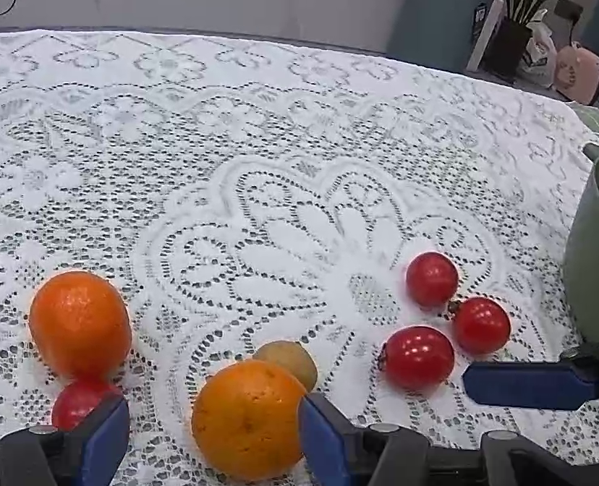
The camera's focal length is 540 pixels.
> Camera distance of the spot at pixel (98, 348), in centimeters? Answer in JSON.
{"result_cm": 19.1}
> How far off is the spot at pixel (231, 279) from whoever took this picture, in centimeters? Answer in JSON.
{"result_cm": 27.4}
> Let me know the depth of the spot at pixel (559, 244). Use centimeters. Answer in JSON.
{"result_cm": 38.9}
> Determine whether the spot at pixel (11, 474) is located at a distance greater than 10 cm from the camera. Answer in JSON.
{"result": false}
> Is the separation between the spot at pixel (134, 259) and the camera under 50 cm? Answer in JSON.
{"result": true}
